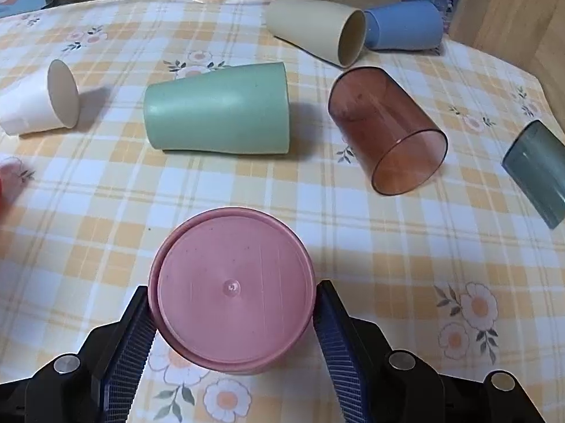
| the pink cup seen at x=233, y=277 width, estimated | 2.1 inches. |
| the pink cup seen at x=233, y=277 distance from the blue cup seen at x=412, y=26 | 16.8 inches. |
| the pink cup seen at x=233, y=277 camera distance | 4.2 inches. |
